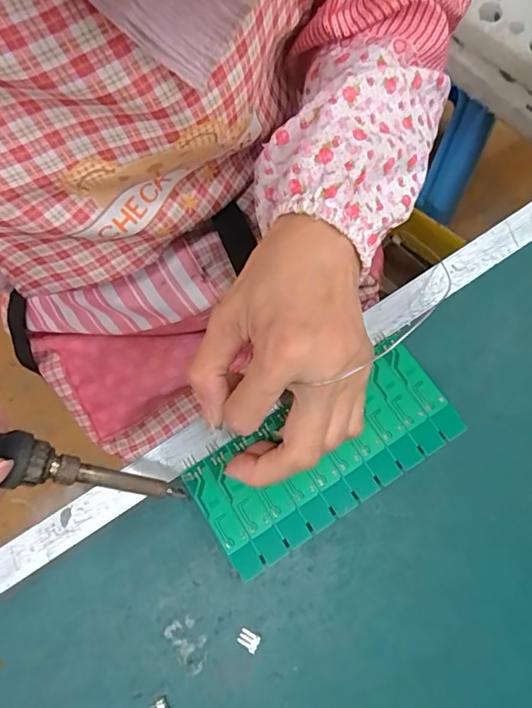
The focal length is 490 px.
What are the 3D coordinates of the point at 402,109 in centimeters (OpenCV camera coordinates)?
(7.5, -13.5, 27.0)

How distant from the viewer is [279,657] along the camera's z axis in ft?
0.80

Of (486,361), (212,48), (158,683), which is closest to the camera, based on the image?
(212,48)

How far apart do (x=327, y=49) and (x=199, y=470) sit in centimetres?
25.5

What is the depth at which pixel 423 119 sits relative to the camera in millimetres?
284

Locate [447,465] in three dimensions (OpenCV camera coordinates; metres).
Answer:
(0.098, 0.060, 0.266)

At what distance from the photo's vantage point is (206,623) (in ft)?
0.81

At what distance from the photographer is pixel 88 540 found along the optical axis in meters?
0.25

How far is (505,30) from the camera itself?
54.5 centimetres

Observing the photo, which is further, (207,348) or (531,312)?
(531,312)

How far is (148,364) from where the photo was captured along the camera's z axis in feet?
1.35

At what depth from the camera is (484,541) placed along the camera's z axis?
25.3 cm

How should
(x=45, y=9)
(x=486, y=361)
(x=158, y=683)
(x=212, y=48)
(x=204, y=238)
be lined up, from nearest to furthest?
1. (x=45, y=9)
2. (x=212, y=48)
3. (x=158, y=683)
4. (x=486, y=361)
5. (x=204, y=238)

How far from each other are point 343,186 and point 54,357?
12.56 inches

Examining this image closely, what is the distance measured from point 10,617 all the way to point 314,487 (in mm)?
166

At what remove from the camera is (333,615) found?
0.813 ft

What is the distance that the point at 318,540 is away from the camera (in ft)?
0.84

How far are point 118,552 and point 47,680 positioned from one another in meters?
0.07

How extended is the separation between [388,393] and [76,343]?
282 mm

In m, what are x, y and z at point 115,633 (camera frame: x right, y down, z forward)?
(-0.075, 0.140, 0.245)

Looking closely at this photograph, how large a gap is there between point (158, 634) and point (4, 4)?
27.8 centimetres

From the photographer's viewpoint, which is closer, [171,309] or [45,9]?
[45,9]

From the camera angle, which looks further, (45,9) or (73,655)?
(73,655)
